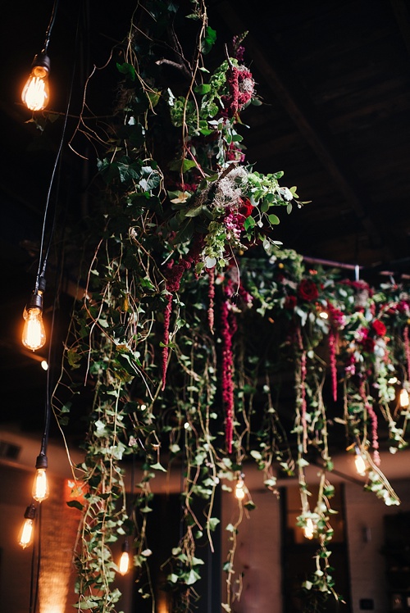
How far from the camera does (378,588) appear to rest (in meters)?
6.42

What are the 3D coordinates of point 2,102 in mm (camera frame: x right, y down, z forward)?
(-887, -895, 2432)

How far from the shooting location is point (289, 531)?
7.26 m

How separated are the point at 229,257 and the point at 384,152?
1591 millimetres

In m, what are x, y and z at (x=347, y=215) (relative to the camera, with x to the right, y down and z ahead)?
(0.90, -0.58, 3.49)

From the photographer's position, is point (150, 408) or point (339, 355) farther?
point (339, 355)

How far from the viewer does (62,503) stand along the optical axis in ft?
10.3

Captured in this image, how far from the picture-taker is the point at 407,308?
10.1 ft

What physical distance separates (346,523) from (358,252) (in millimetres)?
4332

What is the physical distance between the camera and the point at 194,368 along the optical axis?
9.73 feet

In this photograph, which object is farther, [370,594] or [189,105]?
[370,594]

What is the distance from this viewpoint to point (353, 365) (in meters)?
3.02

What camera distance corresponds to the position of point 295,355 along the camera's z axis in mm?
3010

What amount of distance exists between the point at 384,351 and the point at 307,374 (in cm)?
48

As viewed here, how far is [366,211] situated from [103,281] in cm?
189

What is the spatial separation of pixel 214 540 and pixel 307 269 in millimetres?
1821

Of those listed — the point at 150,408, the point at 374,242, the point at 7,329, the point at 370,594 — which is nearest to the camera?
the point at 150,408

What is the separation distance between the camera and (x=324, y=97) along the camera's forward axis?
254 cm

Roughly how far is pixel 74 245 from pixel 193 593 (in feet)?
6.69

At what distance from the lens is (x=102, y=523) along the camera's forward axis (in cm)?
209

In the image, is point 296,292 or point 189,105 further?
point 296,292

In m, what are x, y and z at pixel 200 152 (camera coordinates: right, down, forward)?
(-0.02, -0.52, 1.88)

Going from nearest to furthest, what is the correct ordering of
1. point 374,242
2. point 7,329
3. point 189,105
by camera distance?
point 189,105 < point 7,329 < point 374,242
